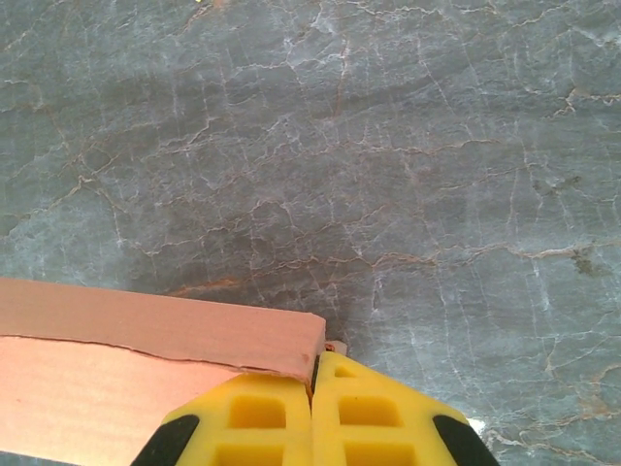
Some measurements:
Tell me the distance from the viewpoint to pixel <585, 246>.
~16.8 centimeters
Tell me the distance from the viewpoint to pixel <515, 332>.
~17.8 centimeters
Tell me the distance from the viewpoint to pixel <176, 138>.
~23.3 centimeters
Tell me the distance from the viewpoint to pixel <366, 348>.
~20.0 centimeters
